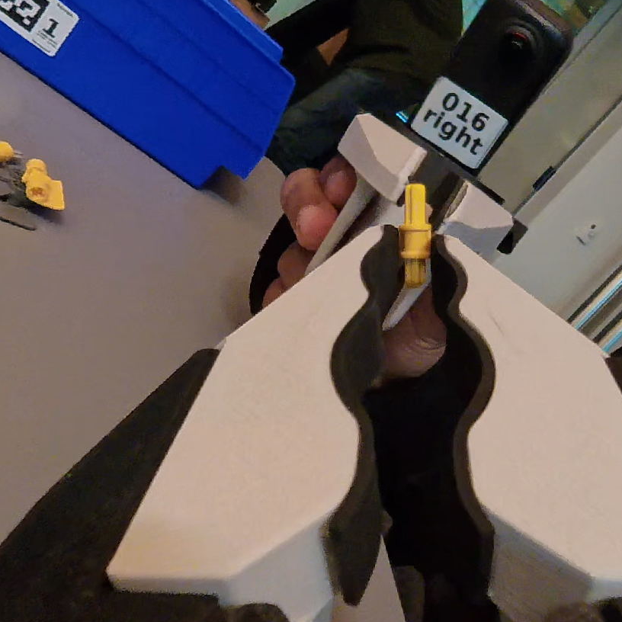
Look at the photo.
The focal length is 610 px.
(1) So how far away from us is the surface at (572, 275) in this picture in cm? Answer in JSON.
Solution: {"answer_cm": 310.1}
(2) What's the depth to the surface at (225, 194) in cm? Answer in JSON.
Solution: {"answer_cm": 48.4}
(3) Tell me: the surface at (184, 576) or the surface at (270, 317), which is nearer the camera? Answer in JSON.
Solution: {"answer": "surface at (184, 576)"}
